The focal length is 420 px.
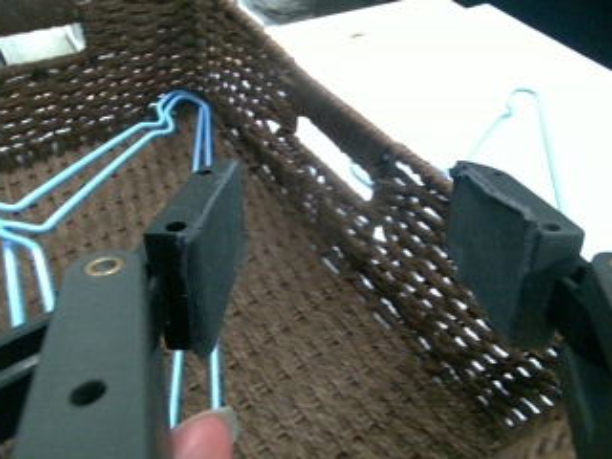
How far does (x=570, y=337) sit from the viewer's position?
0.077m

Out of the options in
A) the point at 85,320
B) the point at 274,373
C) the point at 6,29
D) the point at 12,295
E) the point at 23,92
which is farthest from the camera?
the point at 23,92

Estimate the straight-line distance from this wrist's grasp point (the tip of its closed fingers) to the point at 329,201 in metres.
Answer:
0.166

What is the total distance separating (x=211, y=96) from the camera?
37.2 centimetres

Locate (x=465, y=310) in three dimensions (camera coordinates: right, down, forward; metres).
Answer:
(0.083, 0.042, 0.213)

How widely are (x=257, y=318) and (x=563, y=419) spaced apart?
17.0 centimetres

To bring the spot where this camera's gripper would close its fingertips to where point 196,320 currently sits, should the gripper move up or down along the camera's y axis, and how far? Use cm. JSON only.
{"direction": "down", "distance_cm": 2.3}

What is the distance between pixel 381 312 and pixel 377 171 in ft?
0.325

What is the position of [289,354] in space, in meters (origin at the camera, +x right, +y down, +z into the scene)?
(-0.010, 0.076, 0.252)

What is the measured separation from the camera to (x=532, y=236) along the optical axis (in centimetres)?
8.0

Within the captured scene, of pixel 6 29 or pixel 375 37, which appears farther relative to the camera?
pixel 375 37

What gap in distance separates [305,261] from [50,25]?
0.238m

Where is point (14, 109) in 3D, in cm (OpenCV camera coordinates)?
(-21.4, -8.8, 30.9)

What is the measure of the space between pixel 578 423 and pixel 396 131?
1.221ft

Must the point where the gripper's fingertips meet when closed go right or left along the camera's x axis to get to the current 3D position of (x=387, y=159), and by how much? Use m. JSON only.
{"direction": "right", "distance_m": 0.037}

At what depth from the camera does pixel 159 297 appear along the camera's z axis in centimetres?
8.0

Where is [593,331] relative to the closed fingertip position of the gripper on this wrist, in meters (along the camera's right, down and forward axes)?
(0.043, 0.023, -0.036)

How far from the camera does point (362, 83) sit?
464mm

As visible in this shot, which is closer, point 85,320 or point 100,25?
point 85,320

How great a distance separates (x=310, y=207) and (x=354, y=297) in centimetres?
7.1

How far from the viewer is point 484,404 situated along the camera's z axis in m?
0.233

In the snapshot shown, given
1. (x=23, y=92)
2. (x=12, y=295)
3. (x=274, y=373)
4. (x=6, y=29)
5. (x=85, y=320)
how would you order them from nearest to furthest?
(x=85, y=320)
(x=12, y=295)
(x=274, y=373)
(x=6, y=29)
(x=23, y=92)

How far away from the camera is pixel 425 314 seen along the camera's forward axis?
0.786 feet

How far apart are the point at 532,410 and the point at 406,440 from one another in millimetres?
68

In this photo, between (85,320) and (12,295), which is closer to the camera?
(85,320)

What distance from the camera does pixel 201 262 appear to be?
8.2cm

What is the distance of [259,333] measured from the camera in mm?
258
